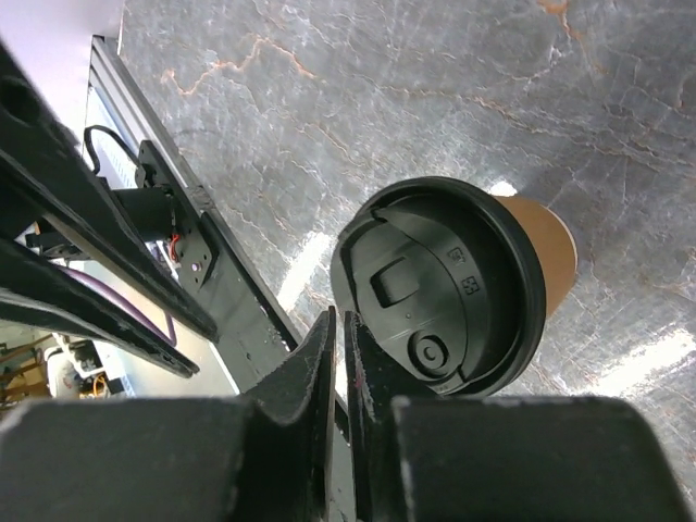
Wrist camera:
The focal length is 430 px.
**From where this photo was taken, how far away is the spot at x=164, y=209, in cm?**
47.8 centimetres

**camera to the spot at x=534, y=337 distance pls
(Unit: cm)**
13.9 centimetres

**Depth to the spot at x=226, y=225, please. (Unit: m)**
0.439 metres

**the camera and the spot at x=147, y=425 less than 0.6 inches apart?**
no

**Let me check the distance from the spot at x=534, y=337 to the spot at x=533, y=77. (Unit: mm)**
139 millimetres

